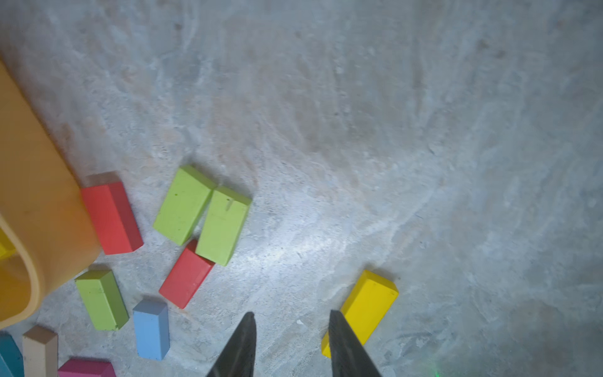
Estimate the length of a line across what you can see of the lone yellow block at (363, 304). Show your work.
True size: about 3.3 cm
Endpoints: (350, 295), (383, 317)
Size in pixels = sqrt((383 - 350)^2 + (317 - 295)^2) = 40 px
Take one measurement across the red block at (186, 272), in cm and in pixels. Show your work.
True size: about 2.9 cm
Endpoints: (174, 264), (201, 283)
Size in pixels = sqrt((201 - 174)^2 + (283 - 264)^2) = 33 px
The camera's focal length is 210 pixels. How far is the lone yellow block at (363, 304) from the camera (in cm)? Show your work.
Distance from the camera = focal length * true size / size in pixels = 210 * 3.3 / 40 = 17.3 cm
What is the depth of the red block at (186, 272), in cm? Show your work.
Distance from the camera = focal length * true size / size in pixels = 210 * 2.9 / 33 = 18.5 cm
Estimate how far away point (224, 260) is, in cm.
18.7
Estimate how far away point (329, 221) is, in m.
0.182
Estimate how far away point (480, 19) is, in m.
0.135
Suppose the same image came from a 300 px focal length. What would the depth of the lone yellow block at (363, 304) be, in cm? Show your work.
Distance from the camera = focal length * true size / size in pixels = 300 * 3.3 / 40 = 24.8 cm
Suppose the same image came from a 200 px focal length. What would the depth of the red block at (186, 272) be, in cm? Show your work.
Distance from the camera = focal length * true size / size in pixels = 200 * 2.9 / 33 = 17.6 cm
